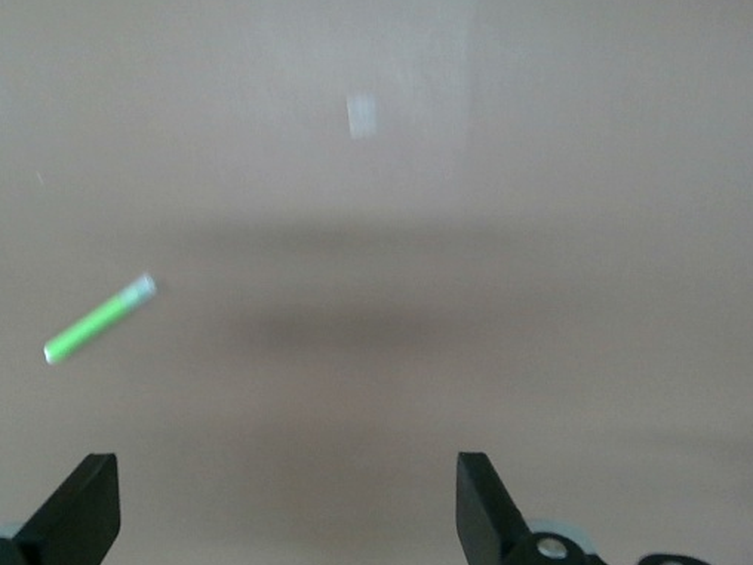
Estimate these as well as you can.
Check whether the green pen at (x=140, y=289) sits less than 20 cm away from the jaw tips.
nope
